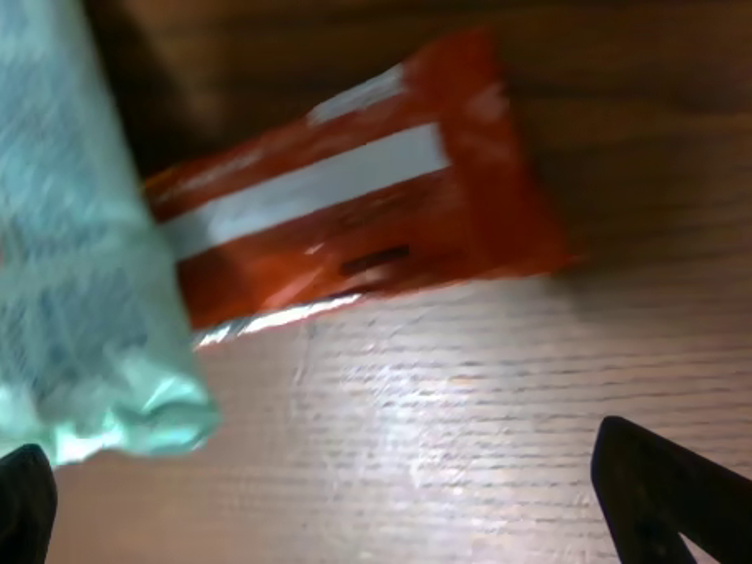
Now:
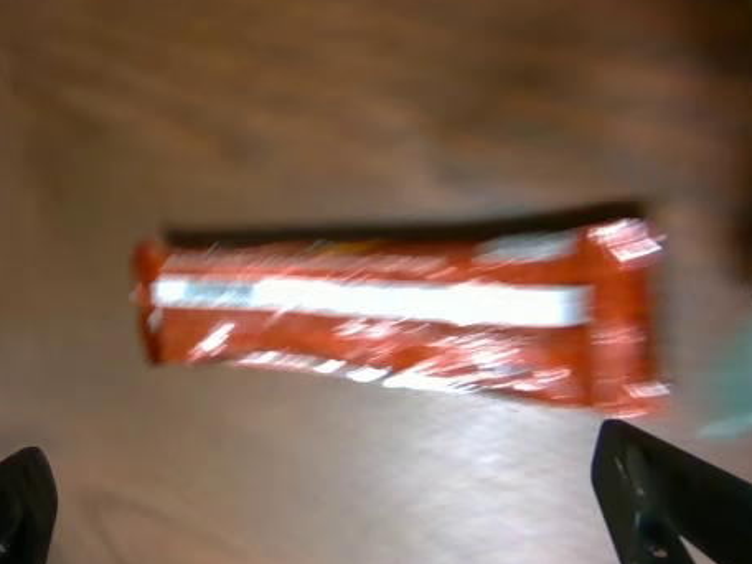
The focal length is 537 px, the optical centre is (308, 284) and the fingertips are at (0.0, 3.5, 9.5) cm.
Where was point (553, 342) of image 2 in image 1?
[427, 200]
